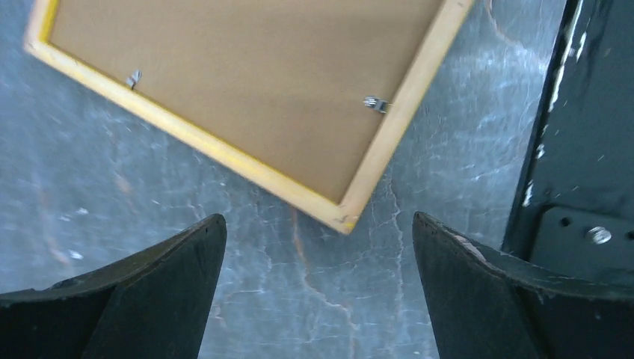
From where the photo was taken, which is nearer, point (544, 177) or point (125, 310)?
point (125, 310)

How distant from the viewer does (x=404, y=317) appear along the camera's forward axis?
0.26m

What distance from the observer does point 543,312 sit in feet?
0.20

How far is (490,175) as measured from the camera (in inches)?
9.32

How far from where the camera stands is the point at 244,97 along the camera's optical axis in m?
0.26

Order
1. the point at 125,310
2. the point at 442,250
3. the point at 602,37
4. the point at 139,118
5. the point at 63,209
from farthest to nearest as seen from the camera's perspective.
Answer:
the point at 63,209
the point at 139,118
the point at 602,37
the point at 442,250
the point at 125,310

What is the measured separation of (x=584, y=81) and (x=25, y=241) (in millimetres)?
522

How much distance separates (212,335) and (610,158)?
0.35 metres

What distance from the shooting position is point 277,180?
250 millimetres

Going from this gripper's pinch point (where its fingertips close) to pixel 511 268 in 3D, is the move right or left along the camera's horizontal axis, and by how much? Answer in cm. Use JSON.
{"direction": "right", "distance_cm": 5.2}

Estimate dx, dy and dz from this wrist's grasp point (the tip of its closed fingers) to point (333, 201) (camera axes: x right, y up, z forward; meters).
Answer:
(0.010, 0.003, 0.091)

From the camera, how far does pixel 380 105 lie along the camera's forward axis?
225 mm

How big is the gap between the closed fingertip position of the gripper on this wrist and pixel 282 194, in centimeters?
10.4

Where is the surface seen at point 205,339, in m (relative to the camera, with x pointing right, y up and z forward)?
(-0.111, -0.150, 0.304)

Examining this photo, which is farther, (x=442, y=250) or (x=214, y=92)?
(x=214, y=92)

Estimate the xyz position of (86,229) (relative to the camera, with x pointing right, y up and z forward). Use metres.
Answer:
(-0.235, -0.049, 0.319)

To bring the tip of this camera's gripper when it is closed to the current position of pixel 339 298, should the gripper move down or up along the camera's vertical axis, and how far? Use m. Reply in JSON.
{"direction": "down", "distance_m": 0.080}

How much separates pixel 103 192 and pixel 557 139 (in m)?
0.39

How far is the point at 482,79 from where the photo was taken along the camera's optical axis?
0.758 ft

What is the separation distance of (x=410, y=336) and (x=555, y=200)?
0.15m

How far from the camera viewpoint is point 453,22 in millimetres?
212

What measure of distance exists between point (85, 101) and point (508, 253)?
391 millimetres

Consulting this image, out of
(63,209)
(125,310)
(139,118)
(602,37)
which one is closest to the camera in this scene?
(125,310)

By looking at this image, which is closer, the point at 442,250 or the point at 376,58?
the point at 442,250

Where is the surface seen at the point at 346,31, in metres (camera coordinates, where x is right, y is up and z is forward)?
(0.018, 0.110, 0.237)

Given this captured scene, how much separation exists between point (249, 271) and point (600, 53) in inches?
12.15

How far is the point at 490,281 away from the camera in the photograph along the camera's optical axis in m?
0.08
